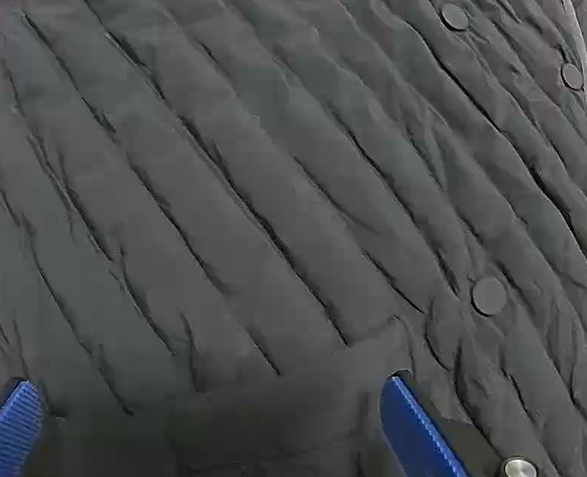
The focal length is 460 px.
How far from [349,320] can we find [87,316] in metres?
0.146

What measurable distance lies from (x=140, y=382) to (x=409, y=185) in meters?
0.198

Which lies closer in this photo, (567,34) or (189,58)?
(189,58)

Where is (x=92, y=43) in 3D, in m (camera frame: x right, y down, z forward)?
(-0.123, -0.125, 0.253)

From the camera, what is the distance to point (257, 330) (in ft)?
0.806

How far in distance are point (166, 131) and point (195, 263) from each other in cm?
7.9

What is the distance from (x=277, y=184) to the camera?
0.261m

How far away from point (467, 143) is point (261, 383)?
0.211 meters

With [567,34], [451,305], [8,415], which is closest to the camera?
[8,415]

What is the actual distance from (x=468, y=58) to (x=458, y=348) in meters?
0.214

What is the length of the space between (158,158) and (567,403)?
0.325 meters

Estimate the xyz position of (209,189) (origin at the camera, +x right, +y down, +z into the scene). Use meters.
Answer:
(-0.046, -0.027, 0.253)

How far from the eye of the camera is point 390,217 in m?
0.275

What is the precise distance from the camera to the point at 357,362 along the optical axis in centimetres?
25.4

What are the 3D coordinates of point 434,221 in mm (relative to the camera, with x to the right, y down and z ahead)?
(90, -11, 284)

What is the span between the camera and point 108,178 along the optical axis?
24.4cm

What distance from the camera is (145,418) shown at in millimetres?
227

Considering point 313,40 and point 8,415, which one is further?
point 313,40

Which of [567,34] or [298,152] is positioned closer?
[298,152]

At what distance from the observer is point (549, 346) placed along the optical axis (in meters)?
0.285

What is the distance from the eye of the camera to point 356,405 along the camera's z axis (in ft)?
0.821

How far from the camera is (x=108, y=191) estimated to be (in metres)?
0.243

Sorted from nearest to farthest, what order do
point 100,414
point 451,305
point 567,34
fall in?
1. point 100,414
2. point 451,305
3. point 567,34
